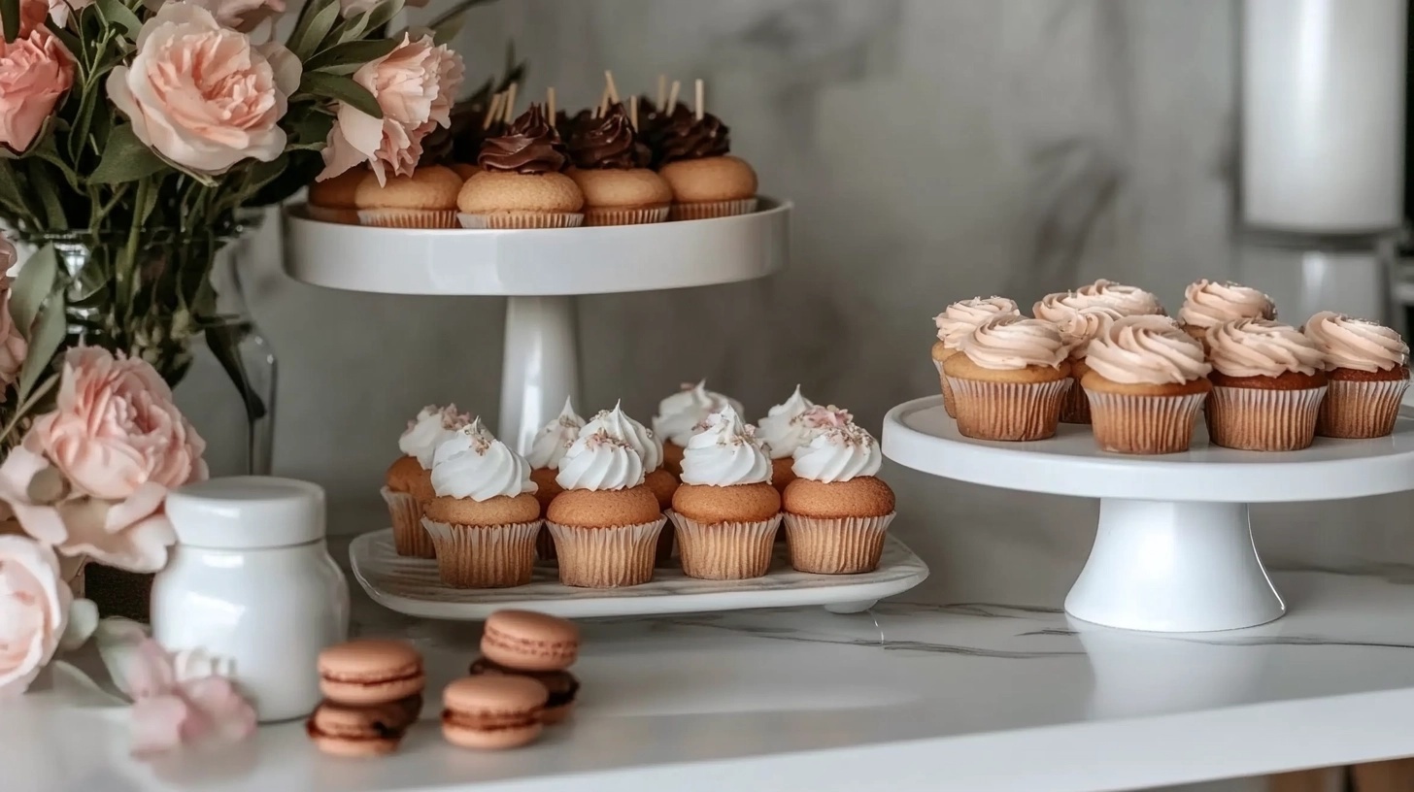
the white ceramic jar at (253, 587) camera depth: 3.9 ft
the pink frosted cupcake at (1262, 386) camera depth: 4.3 ft
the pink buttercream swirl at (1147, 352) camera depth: 4.3 ft
